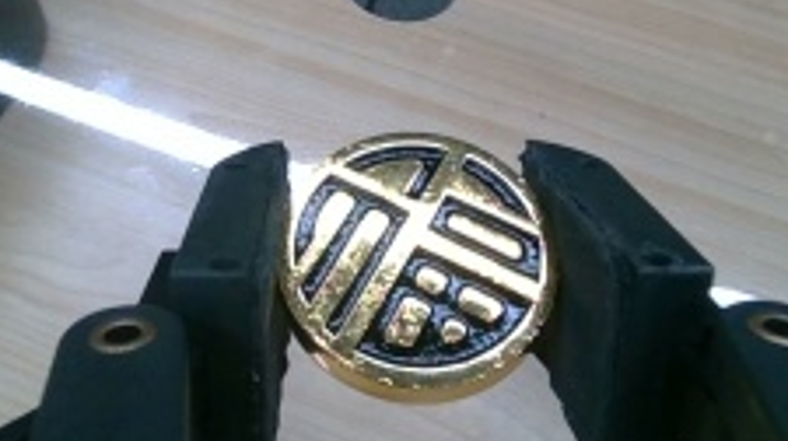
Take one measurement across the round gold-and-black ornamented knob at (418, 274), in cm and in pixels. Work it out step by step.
Actual size ≈ 3.2 cm
Endpoints: (402, 400), (436, 136)
Size in pixels = sqrt((436 - 402)^2 + (400 - 136)^2) = 266 px
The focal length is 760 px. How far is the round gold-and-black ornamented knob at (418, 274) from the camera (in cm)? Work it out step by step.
Distance = focal length * actual size / size in pixels = 760 * 3.2 / 266 = 9.1 cm
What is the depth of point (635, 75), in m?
0.305
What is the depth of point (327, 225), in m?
0.091
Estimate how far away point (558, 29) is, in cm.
31.6
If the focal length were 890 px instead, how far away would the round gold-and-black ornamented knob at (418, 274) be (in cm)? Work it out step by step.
Distance = focal length * actual size / size in pixels = 890 * 3.2 / 266 = 10.7 cm
